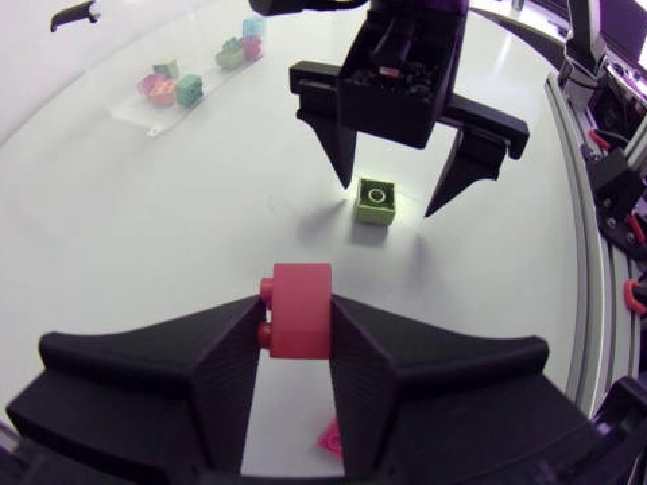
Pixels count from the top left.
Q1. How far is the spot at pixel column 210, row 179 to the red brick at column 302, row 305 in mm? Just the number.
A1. 216

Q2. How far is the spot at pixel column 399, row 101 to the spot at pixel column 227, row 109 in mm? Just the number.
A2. 283

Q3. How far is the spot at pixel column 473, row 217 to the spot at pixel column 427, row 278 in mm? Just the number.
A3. 85

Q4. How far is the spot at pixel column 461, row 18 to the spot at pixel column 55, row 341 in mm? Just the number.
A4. 193

